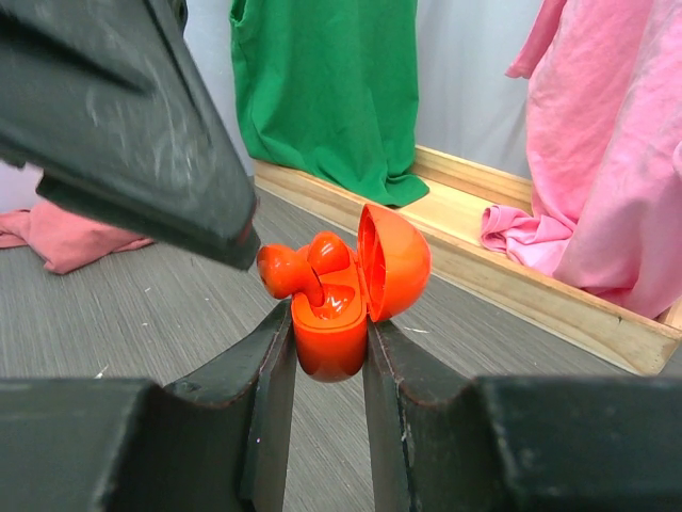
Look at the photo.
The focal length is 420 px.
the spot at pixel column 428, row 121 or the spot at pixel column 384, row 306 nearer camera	the spot at pixel column 384, row 306
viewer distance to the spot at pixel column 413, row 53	62 cm
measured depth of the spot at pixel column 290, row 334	12 cm
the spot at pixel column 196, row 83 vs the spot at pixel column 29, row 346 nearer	the spot at pixel column 196, row 83
